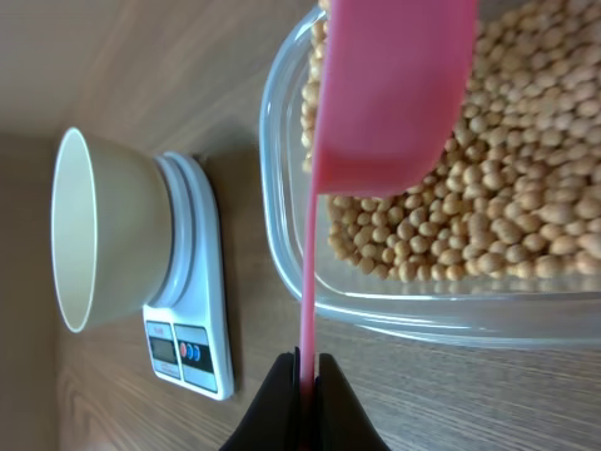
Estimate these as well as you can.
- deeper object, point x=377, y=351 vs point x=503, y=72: Point x=377, y=351.
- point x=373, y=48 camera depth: 3.6 inches.
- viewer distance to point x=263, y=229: 12.0 inches.
